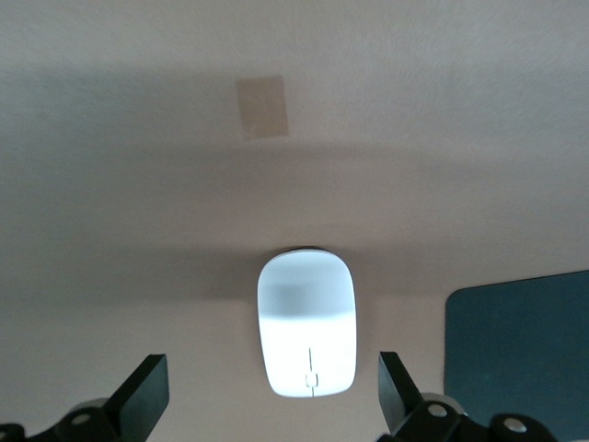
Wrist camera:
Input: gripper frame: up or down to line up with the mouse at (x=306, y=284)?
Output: up
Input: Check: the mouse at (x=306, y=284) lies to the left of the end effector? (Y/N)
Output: N
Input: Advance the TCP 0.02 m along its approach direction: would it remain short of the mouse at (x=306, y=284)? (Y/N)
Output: Y
